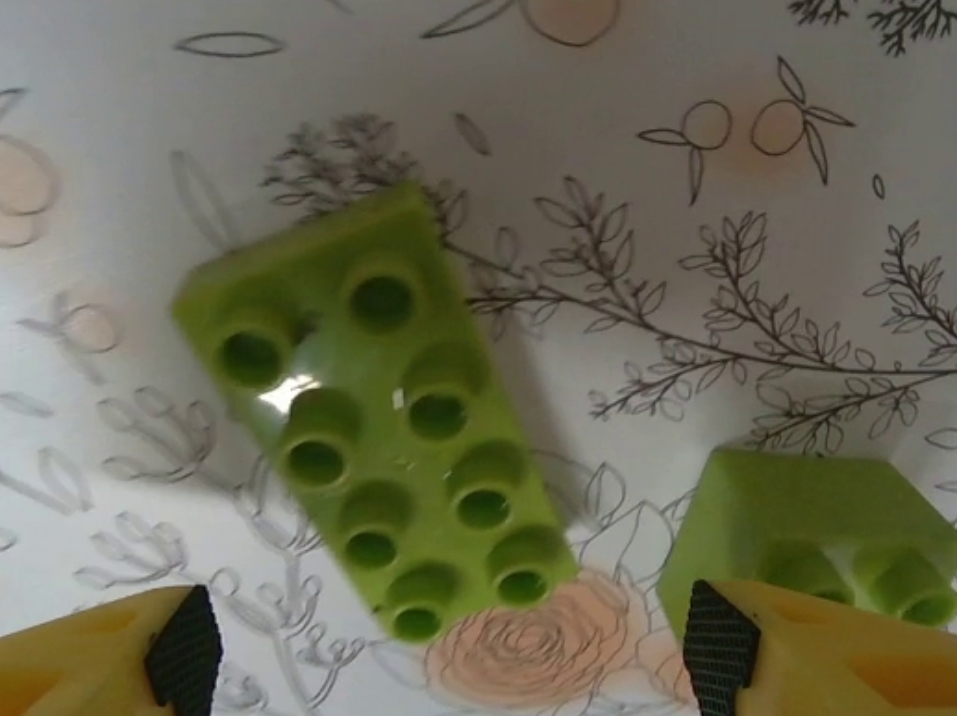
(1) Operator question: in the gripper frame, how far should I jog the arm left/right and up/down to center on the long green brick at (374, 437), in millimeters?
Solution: 10 millimeters left, then 22 millimeters up
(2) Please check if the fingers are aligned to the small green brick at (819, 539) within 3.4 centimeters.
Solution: No
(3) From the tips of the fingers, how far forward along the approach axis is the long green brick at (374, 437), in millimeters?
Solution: About 9 millimeters
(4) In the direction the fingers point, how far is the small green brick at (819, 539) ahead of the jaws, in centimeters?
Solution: About 0.7 centimeters
